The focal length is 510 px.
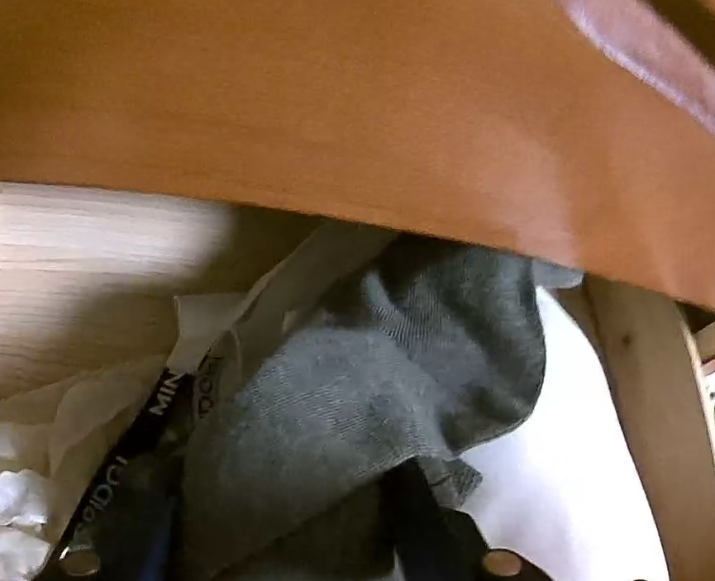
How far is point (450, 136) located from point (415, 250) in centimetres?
5.7

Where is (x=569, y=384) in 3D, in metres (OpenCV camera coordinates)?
(0.075, 0.031, 0.165)

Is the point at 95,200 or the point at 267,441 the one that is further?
the point at 95,200

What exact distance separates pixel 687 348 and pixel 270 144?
0.26 metres

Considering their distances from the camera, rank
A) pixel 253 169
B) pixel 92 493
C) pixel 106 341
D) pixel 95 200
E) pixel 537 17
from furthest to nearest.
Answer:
pixel 95 200 > pixel 106 341 > pixel 92 493 > pixel 253 169 > pixel 537 17

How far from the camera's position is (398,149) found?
9.5cm

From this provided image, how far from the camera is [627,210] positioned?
0.12 m

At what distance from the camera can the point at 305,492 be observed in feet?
0.33

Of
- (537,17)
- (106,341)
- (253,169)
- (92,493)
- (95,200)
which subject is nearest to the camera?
(537,17)

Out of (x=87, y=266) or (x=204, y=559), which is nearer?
(x=204, y=559)

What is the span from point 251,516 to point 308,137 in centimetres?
7.5

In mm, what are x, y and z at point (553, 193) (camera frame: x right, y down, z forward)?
(47, -23, 113)

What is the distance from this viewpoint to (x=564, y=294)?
30.8 centimetres

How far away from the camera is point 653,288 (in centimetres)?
16.6

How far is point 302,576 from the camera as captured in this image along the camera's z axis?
0.291 ft

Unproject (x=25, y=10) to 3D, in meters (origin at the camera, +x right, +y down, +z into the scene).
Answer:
(-0.045, -0.042, 0.053)

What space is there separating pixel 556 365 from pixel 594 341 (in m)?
0.16

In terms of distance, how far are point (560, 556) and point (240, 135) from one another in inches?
5.61

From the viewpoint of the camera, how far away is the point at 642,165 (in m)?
0.10

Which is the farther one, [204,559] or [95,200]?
[95,200]

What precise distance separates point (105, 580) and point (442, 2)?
10.2 centimetres

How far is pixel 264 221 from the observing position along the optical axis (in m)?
0.23

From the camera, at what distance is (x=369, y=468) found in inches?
4.19
